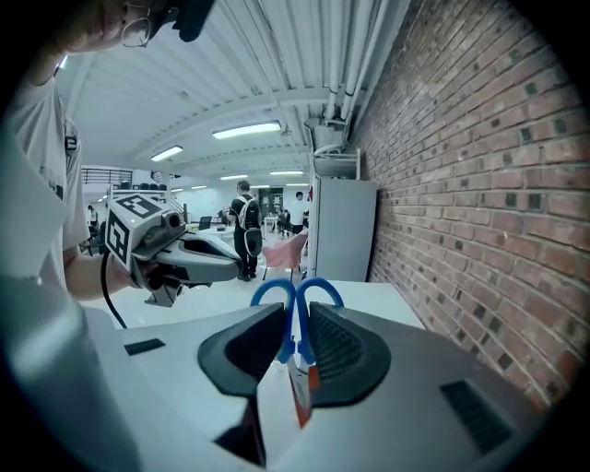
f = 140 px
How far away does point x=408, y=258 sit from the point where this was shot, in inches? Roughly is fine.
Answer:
The depth is 28 inches.
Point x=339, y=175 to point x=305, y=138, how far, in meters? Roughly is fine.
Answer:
~1.51 meters
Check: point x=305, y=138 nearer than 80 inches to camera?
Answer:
no
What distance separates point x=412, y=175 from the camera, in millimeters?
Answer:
Around 663 millimeters.
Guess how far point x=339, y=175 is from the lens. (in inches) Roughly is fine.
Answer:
About 84 inches.
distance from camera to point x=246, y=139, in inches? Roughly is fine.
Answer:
Around 112 inches.
